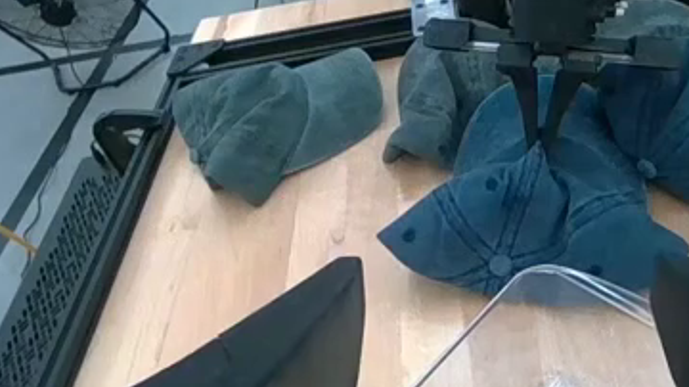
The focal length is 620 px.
Between the surface at x=435, y=290 and the surface at x=25, y=386, the distance is 32.0 centimeters.
The surface at x=163, y=223 lies at roughly 62.1 centimeters from the camera.
The camera sees the surface at x=255, y=349 at a depth of 7.4 centimeters.
In the comparison between the surface at x=309, y=171 and the surface at x=108, y=46, the closer to the camera is the surface at x=309, y=171.
Looking at the surface at x=515, y=340 and the surface at x=25, y=386, the camera sits closer to the surface at x=515, y=340.
